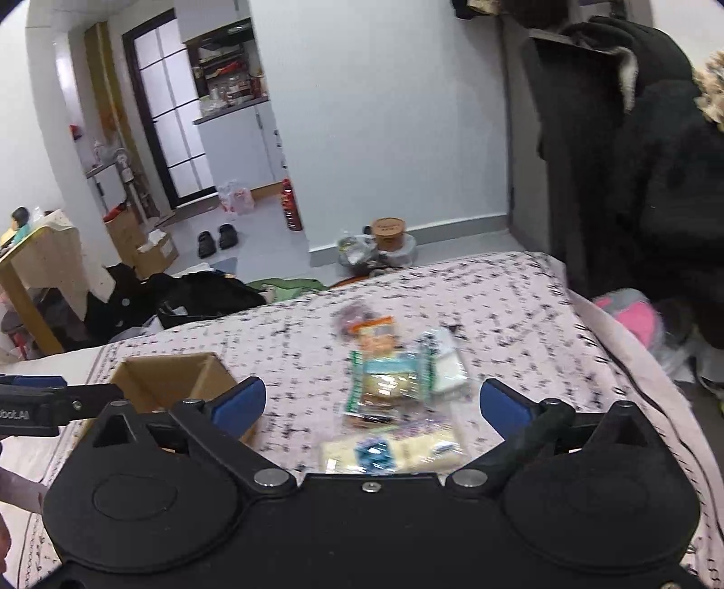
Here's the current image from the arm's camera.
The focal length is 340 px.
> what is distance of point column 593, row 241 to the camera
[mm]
Depth: 321 mm.
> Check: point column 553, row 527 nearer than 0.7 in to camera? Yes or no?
no
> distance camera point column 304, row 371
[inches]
About 15.1 in from the camera.
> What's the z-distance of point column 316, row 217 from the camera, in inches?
I'd say 56.2 in.
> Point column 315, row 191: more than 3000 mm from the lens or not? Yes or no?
no
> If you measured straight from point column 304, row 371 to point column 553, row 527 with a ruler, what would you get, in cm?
About 36.5 cm, straight-line.
